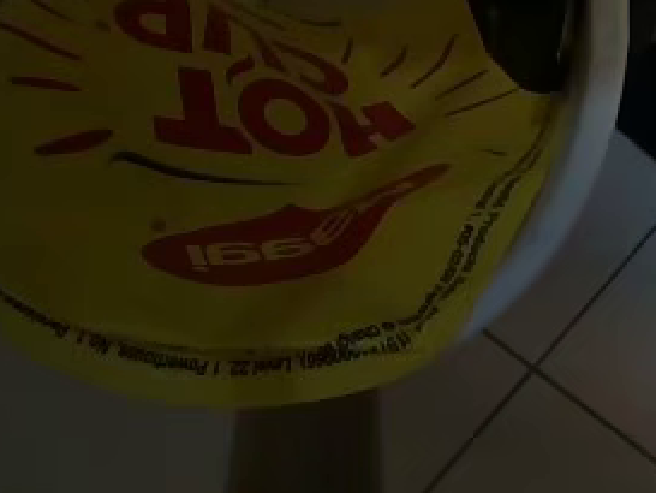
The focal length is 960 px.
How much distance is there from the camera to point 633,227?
0.691 metres

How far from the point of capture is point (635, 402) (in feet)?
2.398

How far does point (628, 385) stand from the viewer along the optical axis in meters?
0.728

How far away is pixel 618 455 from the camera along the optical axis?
0.746 m

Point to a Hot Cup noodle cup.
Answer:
(188,25)

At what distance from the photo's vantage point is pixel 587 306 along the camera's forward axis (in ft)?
2.347

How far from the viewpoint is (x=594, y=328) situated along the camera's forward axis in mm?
719

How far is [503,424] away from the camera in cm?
75.7
